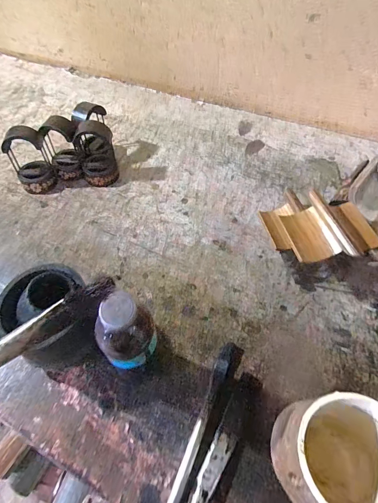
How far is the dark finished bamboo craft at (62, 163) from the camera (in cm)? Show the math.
Edge pixels: (10, 162), (112, 136)
True size ~ 20.8 cm
Apparent size = sqrt((112 - 10)**2 + (162 - 136)**2) = 105 px
Focal length ~ 300 px
Distance from the camera = focal length * true size / apparent size = 300 * 20.8 / 105 = 59.4 cm
